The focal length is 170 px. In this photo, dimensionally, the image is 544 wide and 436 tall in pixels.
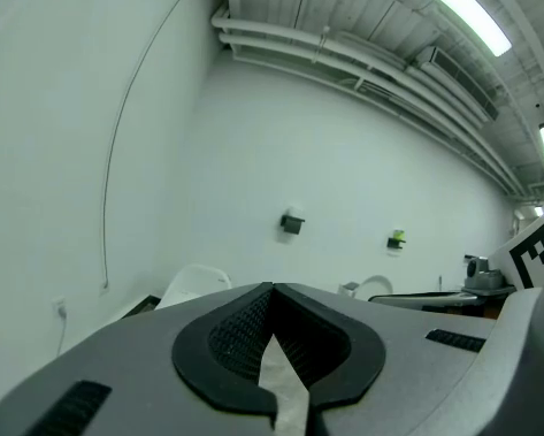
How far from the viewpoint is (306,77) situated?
4.579 feet

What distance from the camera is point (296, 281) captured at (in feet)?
4.95

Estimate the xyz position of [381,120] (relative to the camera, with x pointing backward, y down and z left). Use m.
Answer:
(-1.514, -1.024, -1.188)

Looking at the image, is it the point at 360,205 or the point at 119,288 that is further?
the point at 360,205

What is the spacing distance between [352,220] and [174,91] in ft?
5.87

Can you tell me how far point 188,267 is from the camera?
3.644 feet

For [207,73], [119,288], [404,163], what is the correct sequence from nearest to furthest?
[119,288]
[207,73]
[404,163]

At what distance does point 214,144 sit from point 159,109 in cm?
55.4

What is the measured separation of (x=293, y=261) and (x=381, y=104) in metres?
1.84

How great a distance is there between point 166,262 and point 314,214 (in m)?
1.36

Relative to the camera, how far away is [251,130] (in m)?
1.38

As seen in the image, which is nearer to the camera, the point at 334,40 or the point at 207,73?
the point at 334,40

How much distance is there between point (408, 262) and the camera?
65.10 inches

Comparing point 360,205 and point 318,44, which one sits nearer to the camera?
point 318,44

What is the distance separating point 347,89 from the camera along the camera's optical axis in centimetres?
137.3

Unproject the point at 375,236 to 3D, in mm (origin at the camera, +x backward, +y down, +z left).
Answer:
(-1576, 197, -1013)

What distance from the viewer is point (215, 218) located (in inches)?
55.15

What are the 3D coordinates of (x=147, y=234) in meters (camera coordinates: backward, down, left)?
(-1.154, 0.141, 0.935)

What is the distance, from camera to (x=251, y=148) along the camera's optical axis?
1.40 m

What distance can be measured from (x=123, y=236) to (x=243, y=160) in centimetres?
104.1

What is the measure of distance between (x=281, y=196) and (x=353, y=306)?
138.7 centimetres

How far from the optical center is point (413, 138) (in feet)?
5.17

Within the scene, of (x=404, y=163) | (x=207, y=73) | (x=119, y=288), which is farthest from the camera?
(x=404, y=163)
